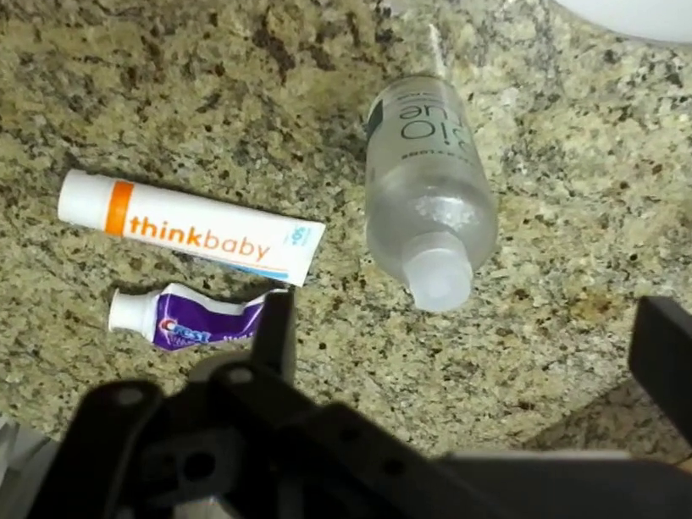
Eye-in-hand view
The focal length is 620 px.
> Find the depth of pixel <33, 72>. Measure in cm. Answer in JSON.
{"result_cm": 36.1}
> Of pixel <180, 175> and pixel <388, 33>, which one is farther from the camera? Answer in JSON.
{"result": "pixel <180, 175>"}
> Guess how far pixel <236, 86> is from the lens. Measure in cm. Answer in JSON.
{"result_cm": 36.0}
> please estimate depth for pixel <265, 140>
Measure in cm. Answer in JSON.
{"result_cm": 38.0}
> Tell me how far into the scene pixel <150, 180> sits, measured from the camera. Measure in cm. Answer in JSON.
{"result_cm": 40.0}
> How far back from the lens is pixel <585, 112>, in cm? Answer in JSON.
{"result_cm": 35.9}
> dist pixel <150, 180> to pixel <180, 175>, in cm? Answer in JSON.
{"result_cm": 2.1}
